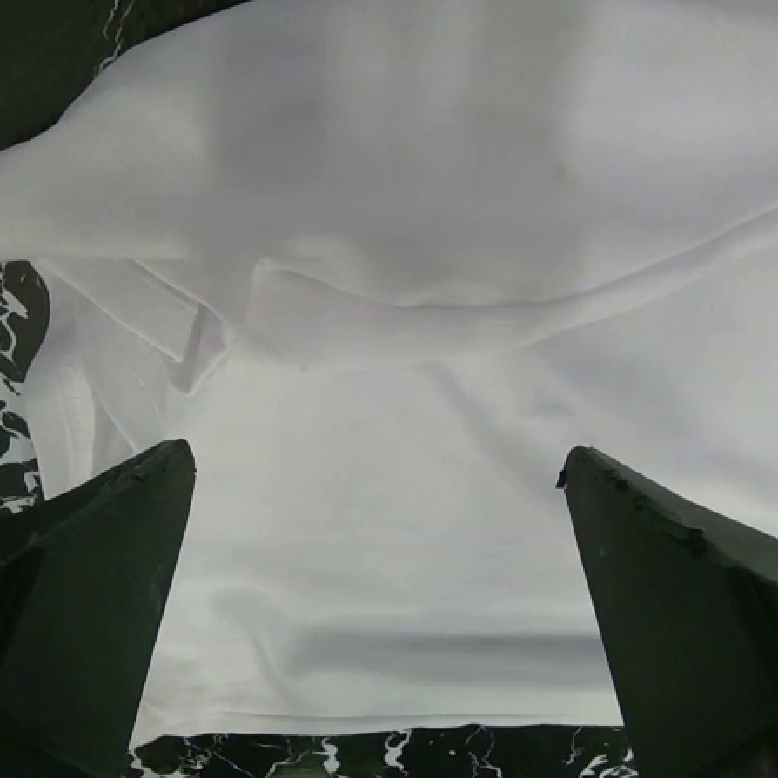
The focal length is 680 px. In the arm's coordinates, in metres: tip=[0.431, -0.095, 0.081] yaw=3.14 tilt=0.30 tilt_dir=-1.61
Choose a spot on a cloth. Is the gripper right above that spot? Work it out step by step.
Cloth: pixel (392, 237)
Going straight down, the gripper lands at: (380, 309)
Gap right in the picture ≈ 0.003 m
Gap up in the picture ≈ 0.024 m
Picture right, in the arm's axes = (cos(yaw), sin(yaw)) = (cos(3.14), sin(3.14)) = (-1.000, 0.002)
Picture up, in the arm's axes = (-sin(yaw), cos(yaw)) = (-0.002, -1.000)
Move = gap right × picture right + gap up × picture up = 0.003 × (-1.000, 0.002) + 0.024 × (-0.002, -1.000) = (-0.003, -0.024) m
Goal = tip + move = (0.431, -0.095) + (-0.003, -0.024) = (0.428, -0.119) m
Length of the move = √((-0.003)² + (-0.024)²) = 0.024 m
Lined up (within 0.02 m)? 0.024 ≥ 0.02, so no
